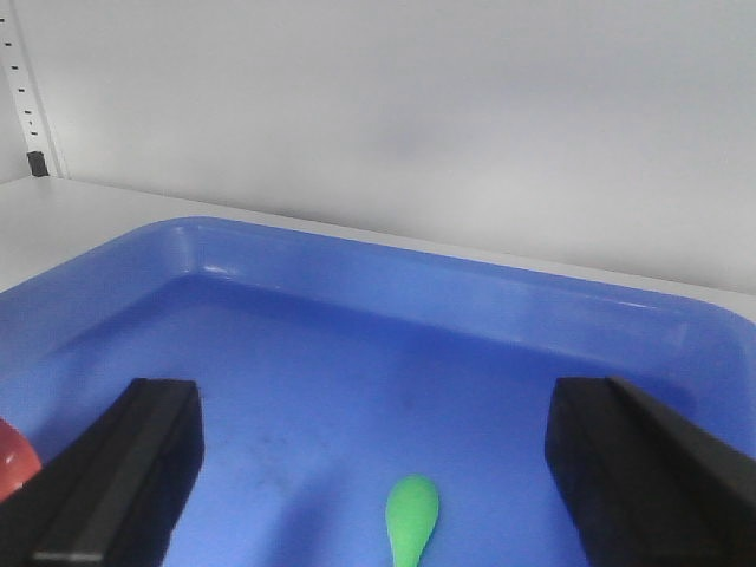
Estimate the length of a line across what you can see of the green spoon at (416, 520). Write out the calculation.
Real size ≈ 1.6 cm
Edge pixels: (386, 520), (436, 520)
Size in the image = 436 - 386 = 50 px
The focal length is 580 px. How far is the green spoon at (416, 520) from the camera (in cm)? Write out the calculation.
Depth = focal length · real size / size in the image = 580 · 1.6 / 50 = 18.6 cm
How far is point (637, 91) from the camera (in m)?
0.310
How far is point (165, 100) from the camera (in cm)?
46.4
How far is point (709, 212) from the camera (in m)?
0.317
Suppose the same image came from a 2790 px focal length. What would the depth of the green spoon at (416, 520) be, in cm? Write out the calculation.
Depth = focal length · real size / size in the image = 2790 · 1.6 / 50 = 89.3 cm
